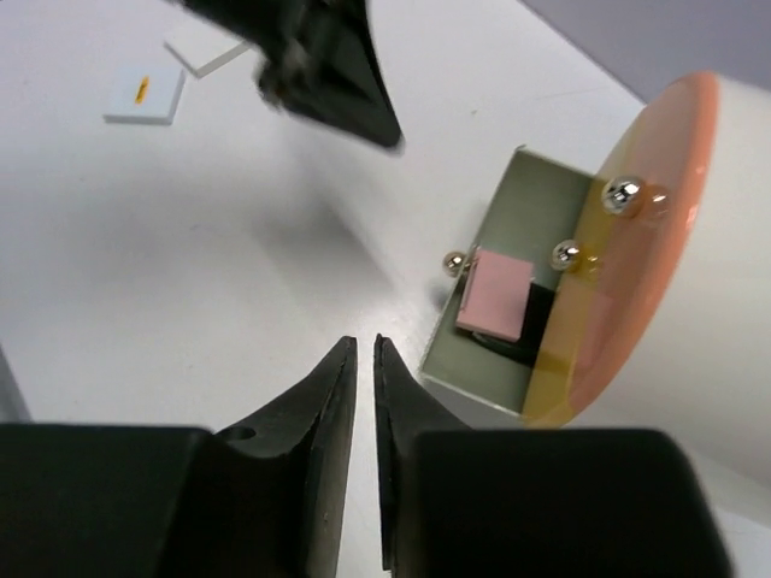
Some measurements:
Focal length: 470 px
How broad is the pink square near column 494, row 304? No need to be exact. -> 52 mm
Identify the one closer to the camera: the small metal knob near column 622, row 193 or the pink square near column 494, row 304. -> The small metal knob
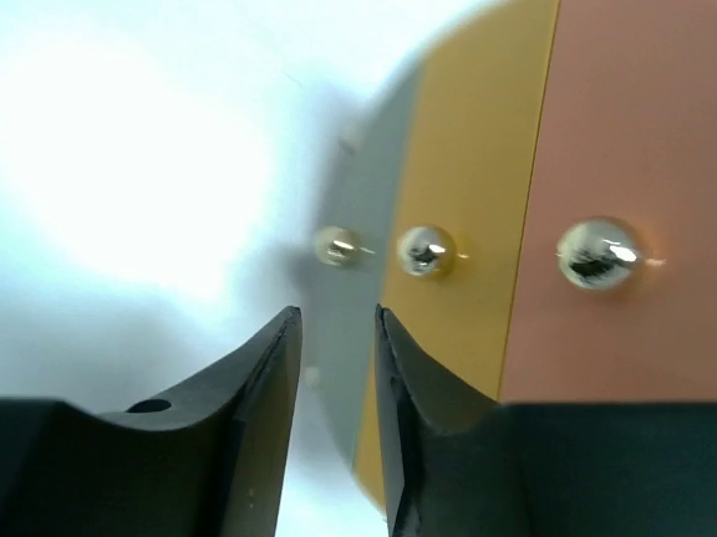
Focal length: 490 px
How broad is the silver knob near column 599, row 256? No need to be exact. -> 19 mm
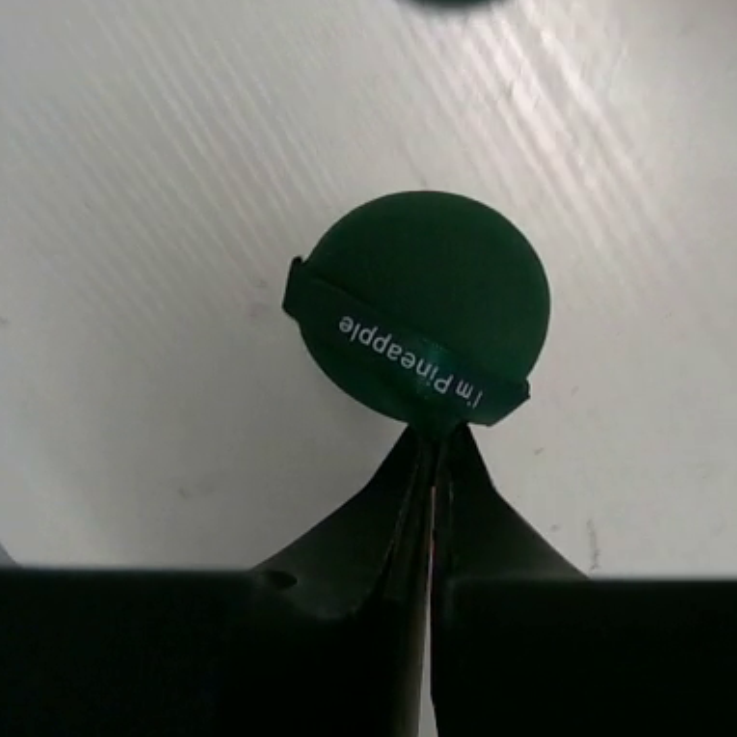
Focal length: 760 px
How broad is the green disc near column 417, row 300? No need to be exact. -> 45 mm
